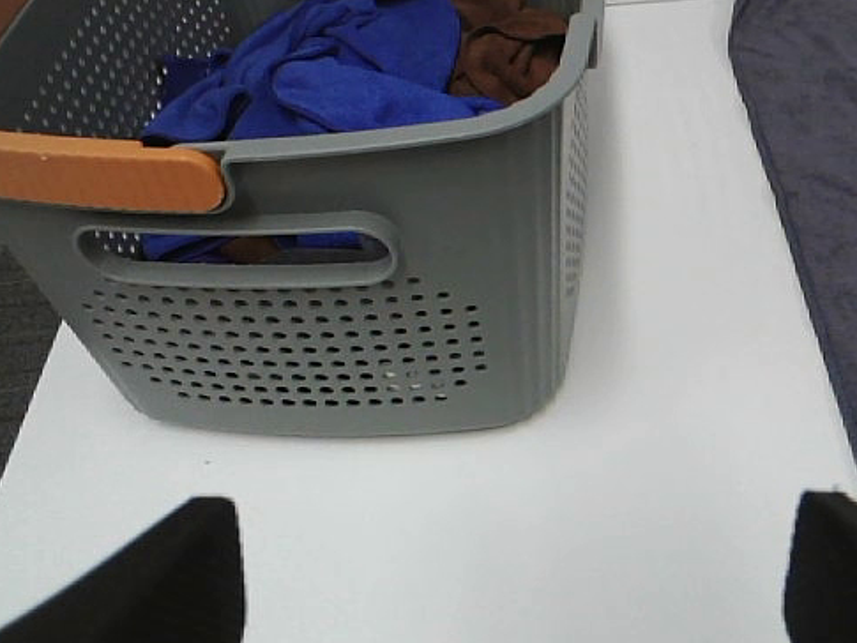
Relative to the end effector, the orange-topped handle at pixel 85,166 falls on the left.
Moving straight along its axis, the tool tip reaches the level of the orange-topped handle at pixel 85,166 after 19 cm.
